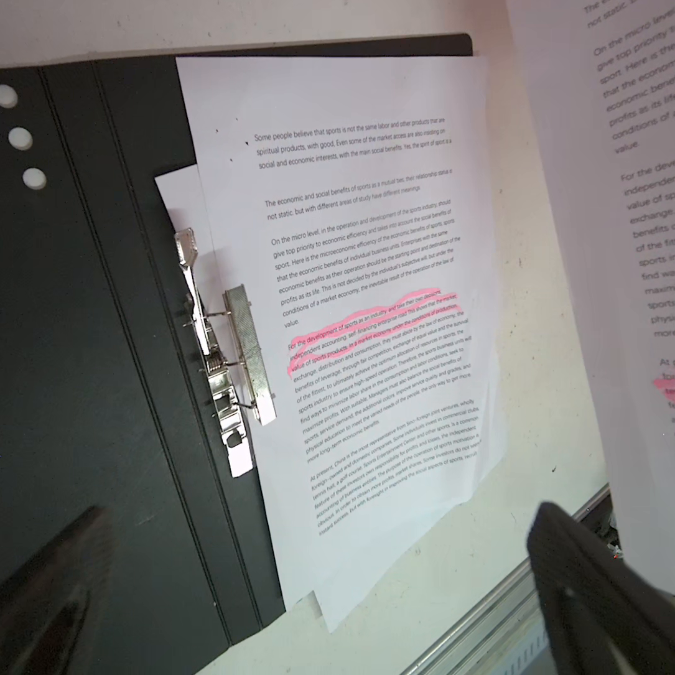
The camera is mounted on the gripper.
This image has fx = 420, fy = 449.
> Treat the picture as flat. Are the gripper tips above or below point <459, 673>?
The gripper tips appear above point <459, 673> in the picture.
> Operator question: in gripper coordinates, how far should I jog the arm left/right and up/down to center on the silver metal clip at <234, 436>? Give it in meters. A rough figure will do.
Move 0.04 meters left and 0.08 meters down.
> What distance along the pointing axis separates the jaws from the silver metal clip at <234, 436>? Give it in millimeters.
114 millimeters.
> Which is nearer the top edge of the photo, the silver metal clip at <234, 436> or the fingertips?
The silver metal clip at <234, 436> is closer to the top edge than the fingertips.
